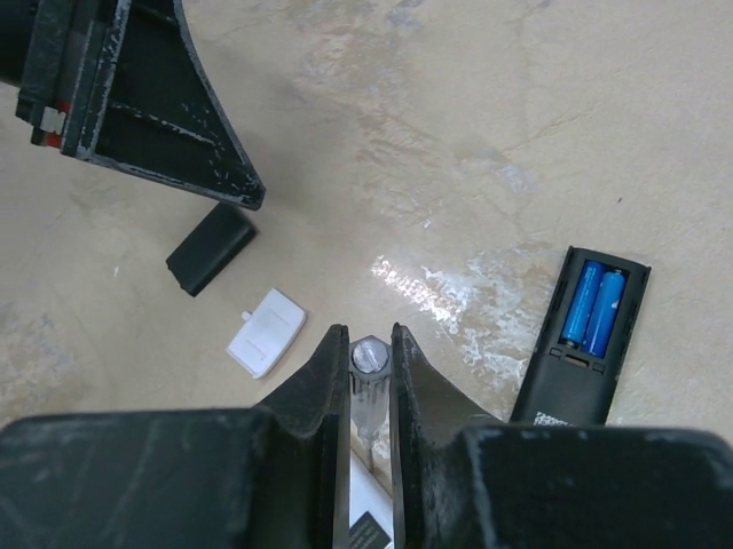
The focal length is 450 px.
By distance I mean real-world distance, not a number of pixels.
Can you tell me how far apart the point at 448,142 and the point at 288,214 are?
0.375ft

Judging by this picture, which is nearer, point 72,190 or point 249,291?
point 249,291

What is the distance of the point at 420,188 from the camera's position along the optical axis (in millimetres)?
280

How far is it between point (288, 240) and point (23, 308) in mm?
223

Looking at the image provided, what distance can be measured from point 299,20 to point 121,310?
0.858 feet

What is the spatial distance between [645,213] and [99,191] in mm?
387

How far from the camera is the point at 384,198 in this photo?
28.5 cm

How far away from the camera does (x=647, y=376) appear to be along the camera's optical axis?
0.215m

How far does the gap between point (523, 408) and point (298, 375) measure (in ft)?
0.489

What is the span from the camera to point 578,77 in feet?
0.900

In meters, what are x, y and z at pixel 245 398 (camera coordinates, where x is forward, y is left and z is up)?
(0.268, 0.078, -0.070)

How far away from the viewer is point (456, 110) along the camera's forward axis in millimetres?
291

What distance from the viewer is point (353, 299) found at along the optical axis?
0.269 meters

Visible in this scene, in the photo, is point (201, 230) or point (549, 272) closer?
point (549, 272)

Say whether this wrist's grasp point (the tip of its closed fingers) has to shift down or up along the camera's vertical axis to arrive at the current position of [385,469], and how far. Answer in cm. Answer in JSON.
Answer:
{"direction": "down", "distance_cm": 8.0}

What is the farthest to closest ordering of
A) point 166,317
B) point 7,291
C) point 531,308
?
point 7,291, point 166,317, point 531,308

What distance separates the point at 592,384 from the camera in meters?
0.208

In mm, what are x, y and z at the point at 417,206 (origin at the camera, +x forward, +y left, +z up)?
(277, -26, 46)

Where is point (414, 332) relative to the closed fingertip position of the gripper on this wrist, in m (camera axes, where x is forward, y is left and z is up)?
(0.103, -0.023, -0.011)

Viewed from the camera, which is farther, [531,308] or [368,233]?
[368,233]

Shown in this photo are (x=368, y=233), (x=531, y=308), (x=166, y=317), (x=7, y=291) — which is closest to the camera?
(x=531, y=308)

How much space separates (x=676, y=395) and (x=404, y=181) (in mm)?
185

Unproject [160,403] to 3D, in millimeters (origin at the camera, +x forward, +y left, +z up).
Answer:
(283, 136, -77)

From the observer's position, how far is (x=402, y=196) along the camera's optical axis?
11.09 inches

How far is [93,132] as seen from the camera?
0.166 meters

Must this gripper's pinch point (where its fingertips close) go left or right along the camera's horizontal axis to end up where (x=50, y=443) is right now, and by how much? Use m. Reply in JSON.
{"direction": "left", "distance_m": 0.023}

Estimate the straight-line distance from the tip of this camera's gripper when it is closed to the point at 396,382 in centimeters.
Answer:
5.2
